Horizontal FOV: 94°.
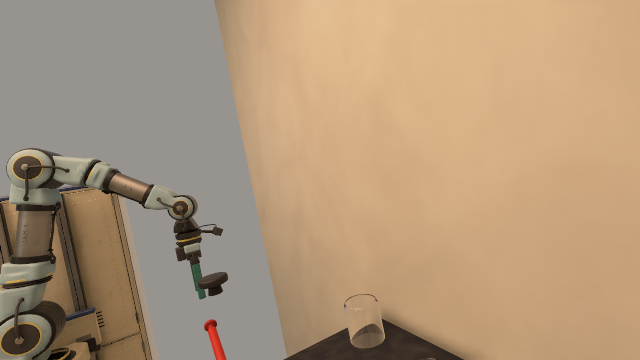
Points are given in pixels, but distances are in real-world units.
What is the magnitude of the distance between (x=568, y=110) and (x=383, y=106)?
0.37 meters

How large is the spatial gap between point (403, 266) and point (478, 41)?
0.52 m

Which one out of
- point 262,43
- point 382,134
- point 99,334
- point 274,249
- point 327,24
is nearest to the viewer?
point 382,134

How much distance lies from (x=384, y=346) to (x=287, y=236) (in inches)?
31.27

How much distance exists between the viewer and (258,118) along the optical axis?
150.8 cm

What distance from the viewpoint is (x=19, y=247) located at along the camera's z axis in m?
0.74

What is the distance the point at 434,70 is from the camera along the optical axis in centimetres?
58.1

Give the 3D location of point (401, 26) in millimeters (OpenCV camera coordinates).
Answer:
(171, -321, 631)

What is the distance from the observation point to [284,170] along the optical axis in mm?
1335

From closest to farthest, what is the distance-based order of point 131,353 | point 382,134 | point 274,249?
point 382,134
point 131,353
point 274,249

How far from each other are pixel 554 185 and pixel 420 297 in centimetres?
41.2

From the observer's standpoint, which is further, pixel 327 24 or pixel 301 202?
pixel 301 202

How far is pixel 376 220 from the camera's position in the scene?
0.82 meters

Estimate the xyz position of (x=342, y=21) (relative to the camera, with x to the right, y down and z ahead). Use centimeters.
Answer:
(5.9, -41.9, 79.6)

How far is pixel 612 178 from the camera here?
1.260ft

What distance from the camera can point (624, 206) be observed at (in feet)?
1.24

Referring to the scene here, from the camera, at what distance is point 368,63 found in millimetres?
739

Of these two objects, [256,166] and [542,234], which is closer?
[542,234]

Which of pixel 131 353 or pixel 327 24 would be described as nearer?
pixel 327 24

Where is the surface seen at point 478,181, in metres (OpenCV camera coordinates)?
(0.286, 0.003, 0.544)

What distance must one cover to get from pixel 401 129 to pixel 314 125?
40.6cm

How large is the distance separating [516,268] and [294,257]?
1041mm

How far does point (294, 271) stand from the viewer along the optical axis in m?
1.46
